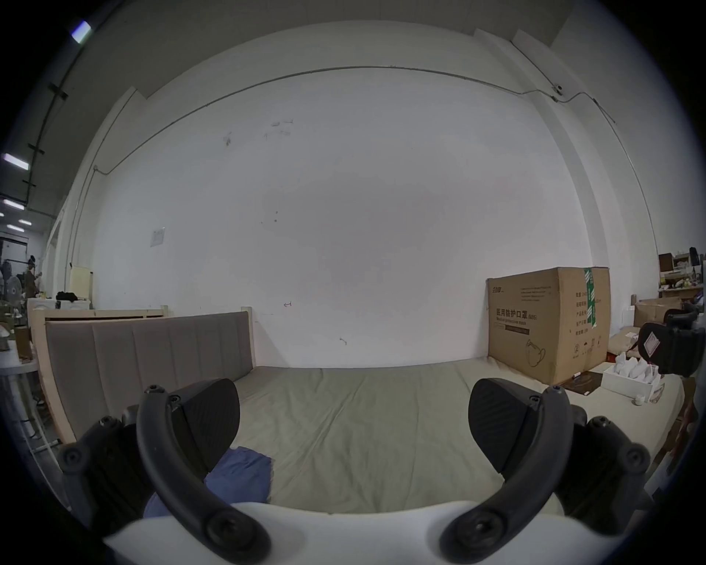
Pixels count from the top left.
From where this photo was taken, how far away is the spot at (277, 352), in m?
1.22
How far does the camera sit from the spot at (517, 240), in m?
1.11
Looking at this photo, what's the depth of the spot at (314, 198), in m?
1.25
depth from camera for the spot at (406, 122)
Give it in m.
1.22
